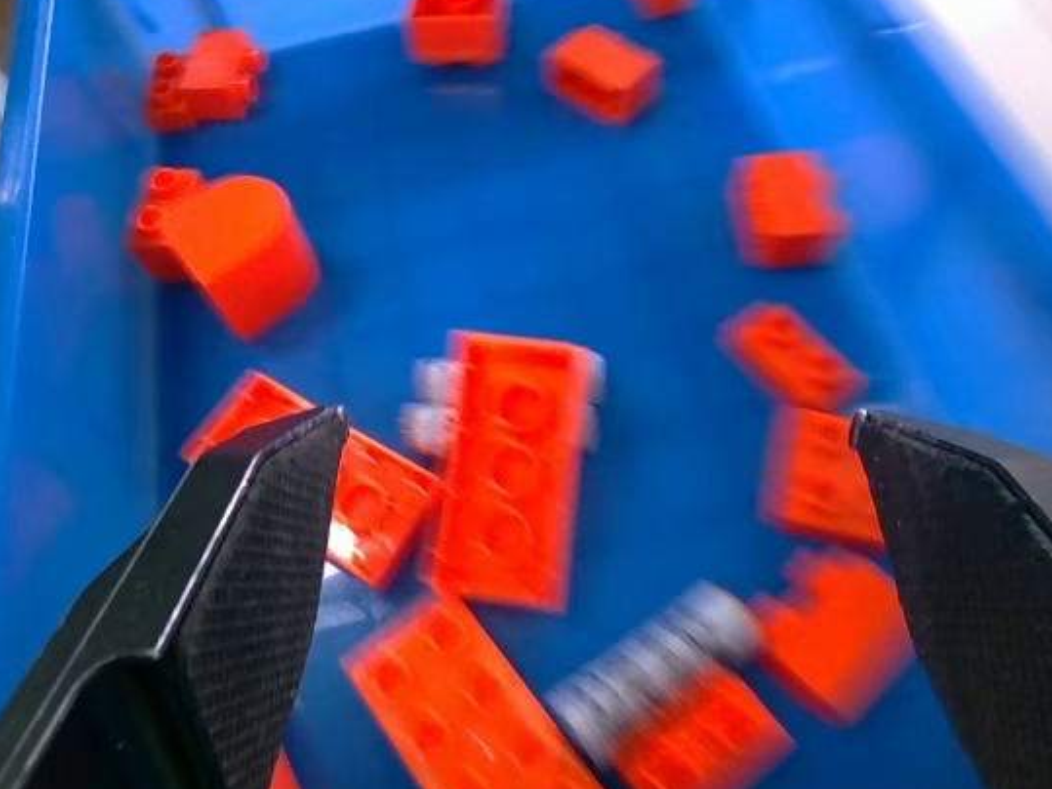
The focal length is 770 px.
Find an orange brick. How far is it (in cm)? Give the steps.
Location: (596, 69)
Edges: (551, 49), (653, 100)
Span in pixels = sqrt((653 - 551)^2 + (100 - 49)^2) = 114 px
Actual span: about 3.8 cm
Distance from the camera = focal length * actual span / span in pixels = 770 * 3.8 / 114 = 25.7 cm
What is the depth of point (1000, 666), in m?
0.07
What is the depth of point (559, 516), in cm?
18.3
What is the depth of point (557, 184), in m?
0.24
